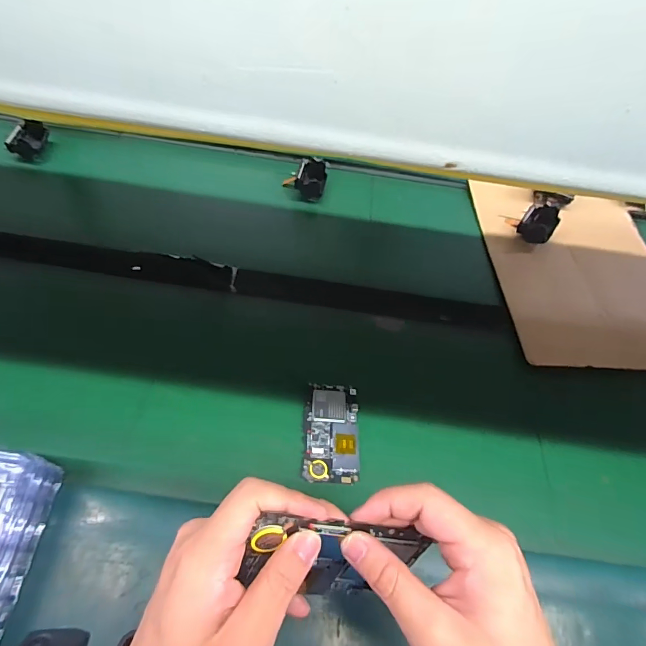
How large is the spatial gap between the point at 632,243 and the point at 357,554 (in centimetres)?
77.3

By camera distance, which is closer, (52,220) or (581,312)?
(581,312)

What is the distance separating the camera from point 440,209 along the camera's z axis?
2.543 feet

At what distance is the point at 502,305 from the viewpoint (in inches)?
24.86

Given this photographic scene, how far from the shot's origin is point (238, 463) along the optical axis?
1.578 ft

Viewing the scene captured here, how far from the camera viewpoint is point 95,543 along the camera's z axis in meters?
0.381

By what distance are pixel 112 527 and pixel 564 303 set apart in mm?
701

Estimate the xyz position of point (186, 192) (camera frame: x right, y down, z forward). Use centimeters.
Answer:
(-24.7, -23.1, 73.5)

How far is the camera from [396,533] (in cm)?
24.5

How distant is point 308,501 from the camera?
217mm

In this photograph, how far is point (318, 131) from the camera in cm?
100.5

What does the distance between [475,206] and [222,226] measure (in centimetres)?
46.2

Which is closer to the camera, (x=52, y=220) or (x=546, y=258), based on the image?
(x=546, y=258)

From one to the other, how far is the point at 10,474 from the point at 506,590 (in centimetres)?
41.5

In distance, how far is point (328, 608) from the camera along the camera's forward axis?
1.249 feet

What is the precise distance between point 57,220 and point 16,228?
0.261 feet

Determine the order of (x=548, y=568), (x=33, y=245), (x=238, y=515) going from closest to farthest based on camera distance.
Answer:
(x=238, y=515) → (x=548, y=568) → (x=33, y=245)

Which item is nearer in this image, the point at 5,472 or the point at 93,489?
the point at 5,472

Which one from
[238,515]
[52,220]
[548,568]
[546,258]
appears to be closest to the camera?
[238,515]

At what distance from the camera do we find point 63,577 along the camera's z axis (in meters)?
0.365

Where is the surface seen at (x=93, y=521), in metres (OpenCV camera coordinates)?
(-0.237, 0.204, 0.389)

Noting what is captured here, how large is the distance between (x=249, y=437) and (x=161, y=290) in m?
0.273

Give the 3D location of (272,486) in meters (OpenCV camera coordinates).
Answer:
(-0.028, 0.090, 0.212)
